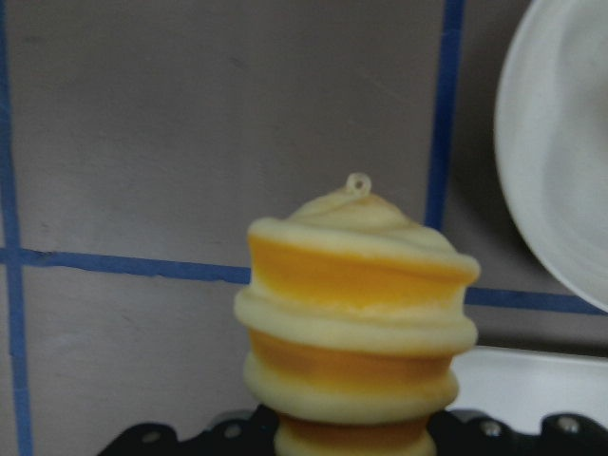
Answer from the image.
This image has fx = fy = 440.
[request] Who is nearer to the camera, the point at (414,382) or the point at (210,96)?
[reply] The point at (414,382).
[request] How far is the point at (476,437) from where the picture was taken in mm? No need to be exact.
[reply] 106mm.
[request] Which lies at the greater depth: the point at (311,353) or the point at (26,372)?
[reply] The point at (26,372).
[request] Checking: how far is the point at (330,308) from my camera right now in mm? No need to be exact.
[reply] 105mm.
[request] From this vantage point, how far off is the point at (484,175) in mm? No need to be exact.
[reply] 239mm.
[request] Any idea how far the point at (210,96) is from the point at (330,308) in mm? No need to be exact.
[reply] 171mm.
